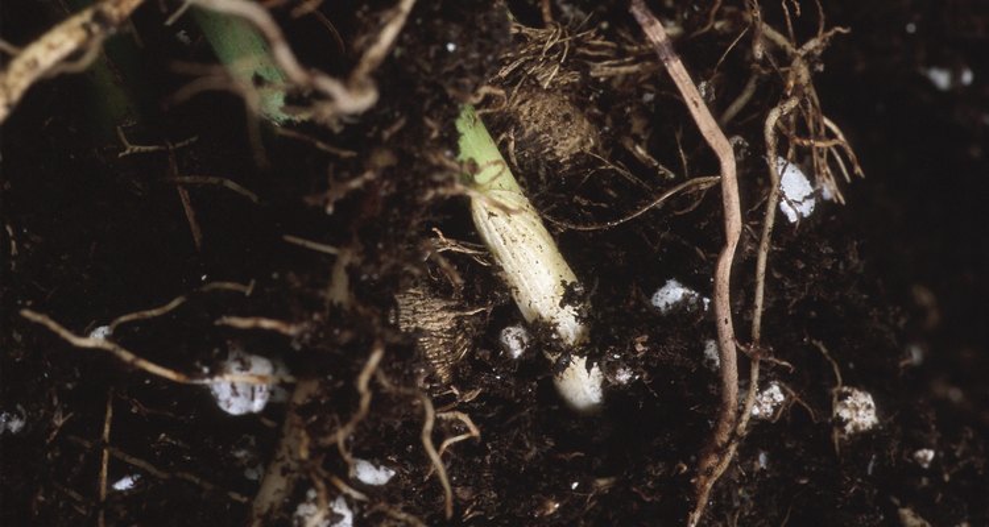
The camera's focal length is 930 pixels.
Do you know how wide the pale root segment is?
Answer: 0.005 metres.
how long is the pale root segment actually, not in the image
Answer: 0.027 metres.
